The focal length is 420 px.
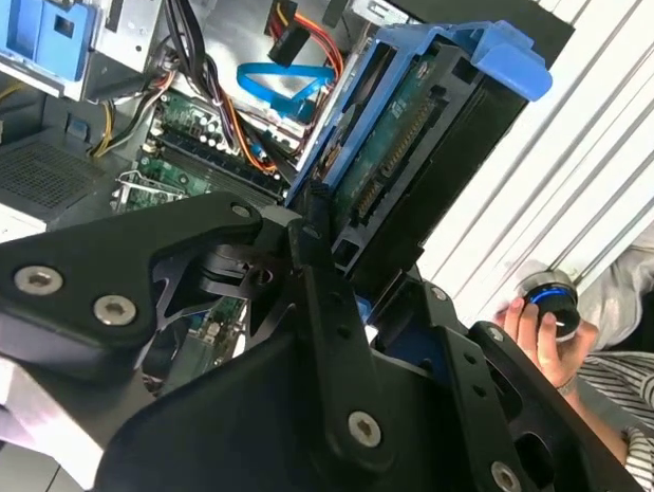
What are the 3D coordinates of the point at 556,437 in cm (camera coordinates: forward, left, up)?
(9.2, -5.1, -4.2)

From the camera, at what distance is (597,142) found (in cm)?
43.2

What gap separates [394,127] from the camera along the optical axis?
12.8 cm

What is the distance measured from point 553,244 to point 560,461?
45.7 centimetres

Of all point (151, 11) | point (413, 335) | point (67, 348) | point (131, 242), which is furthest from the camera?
point (151, 11)

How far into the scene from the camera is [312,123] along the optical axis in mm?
360

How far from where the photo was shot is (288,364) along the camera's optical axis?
7.7 cm

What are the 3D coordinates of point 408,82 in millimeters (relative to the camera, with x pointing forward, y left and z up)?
(133, -26, 52)

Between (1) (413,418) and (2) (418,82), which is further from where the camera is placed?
(2) (418,82)

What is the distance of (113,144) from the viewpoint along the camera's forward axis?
0.423 meters

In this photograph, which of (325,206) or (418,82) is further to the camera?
(325,206)

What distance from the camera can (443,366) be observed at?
0.091 meters

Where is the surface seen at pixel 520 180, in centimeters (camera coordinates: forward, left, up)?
(45.5, -21.0, 7.1)

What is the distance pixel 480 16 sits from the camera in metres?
0.230

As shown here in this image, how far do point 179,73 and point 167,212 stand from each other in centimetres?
36.4

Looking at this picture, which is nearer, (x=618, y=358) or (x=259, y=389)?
(x=259, y=389)

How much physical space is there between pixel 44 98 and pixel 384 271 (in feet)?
1.477

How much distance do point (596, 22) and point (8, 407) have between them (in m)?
0.492

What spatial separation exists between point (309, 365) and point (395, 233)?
6.2 centimetres

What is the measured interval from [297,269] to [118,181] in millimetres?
390

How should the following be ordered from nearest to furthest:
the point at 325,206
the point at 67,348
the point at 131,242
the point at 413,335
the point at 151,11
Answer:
1. the point at 67,348
2. the point at 131,242
3. the point at 413,335
4. the point at 325,206
5. the point at 151,11

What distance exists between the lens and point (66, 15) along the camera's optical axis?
239 millimetres

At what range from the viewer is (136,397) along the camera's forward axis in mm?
66
